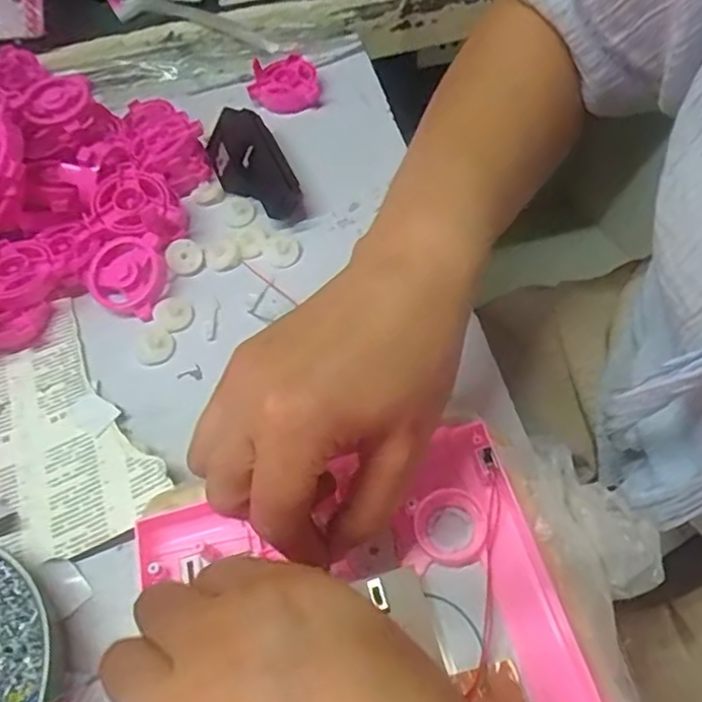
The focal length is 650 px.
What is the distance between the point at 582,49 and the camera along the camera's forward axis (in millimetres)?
321

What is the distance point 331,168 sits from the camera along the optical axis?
0.47 m

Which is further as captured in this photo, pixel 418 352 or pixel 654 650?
pixel 654 650

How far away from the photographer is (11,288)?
1.286ft

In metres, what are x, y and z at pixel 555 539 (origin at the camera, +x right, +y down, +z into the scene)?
(0.086, 0.079, 0.274)

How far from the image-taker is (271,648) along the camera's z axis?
186mm

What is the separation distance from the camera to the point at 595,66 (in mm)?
323

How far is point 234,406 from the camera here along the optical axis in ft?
0.75

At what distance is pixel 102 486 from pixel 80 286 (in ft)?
0.48

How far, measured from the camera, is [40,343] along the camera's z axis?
1.316 ft

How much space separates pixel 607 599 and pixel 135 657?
0.587 ft

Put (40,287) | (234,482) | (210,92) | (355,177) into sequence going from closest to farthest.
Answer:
1. (234,482)
2. (40,287)
3. (355,177)
4. (210,92)

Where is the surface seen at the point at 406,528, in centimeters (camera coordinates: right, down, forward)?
(2.4, 7.6, 28.2)

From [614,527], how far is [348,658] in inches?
5.84

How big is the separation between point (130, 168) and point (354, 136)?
0.532 ft

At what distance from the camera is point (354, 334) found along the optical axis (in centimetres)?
22.7

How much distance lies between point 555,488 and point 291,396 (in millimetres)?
139

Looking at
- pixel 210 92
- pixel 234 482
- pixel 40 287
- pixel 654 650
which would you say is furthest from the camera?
pixel 210 92

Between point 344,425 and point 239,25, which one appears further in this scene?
point 239,25

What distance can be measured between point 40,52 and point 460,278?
0.48m

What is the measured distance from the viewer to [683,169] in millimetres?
275

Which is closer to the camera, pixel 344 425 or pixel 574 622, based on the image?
pixel 344 425

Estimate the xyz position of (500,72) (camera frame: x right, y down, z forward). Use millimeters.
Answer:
(72, -134, 314)
